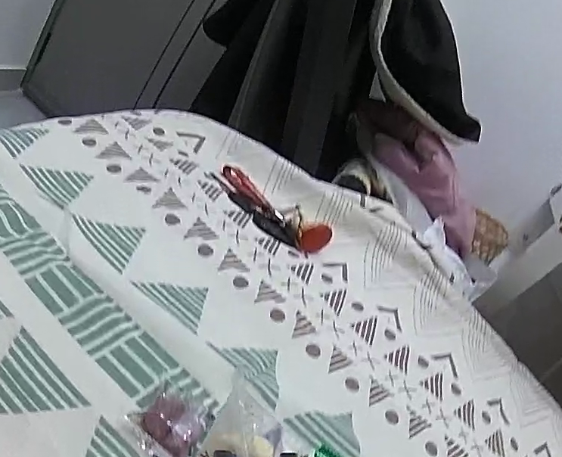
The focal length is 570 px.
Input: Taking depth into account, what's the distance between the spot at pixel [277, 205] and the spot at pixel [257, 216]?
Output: roughly 2.5 inches
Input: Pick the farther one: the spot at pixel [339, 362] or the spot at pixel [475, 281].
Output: the spot at pixel [475, 281]
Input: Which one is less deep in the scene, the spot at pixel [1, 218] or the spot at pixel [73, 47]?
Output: the spot at pixel [1, 218]
